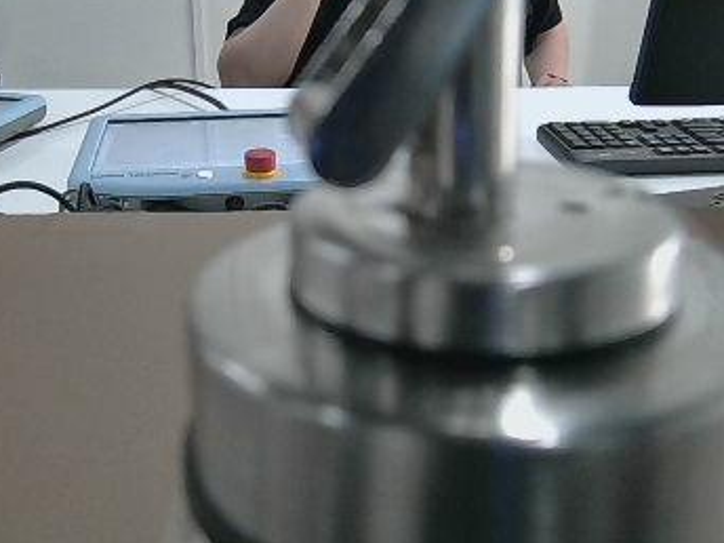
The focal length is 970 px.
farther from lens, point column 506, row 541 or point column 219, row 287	point column 219, row 287
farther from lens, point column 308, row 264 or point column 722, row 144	point column 722, row 144
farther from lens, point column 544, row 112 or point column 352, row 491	point column 544, row 112
